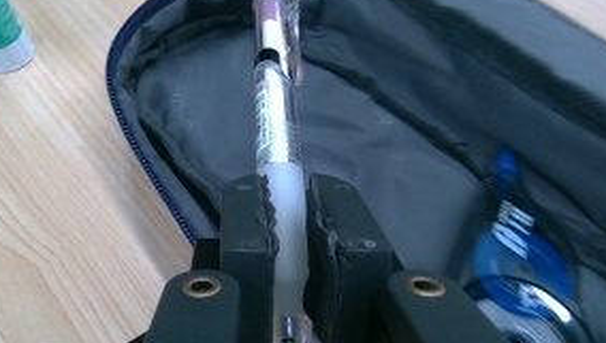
The depth at the surface at (594, 190) is 17.4 centimetres.
The z-distance from the camera to the open pencil case at pixel (393, 128) is 20.5 centimetres.
By my estimate, the surface at (30, 233) is 16.9 centimetres from the camera.
The image puts the surface at (346, 135) at a depth of 20.1 centimetres.
As the crow flies, the surface at (82, 169) to the open pencil case at pixel (393, 128) is 13.4 centimetres.
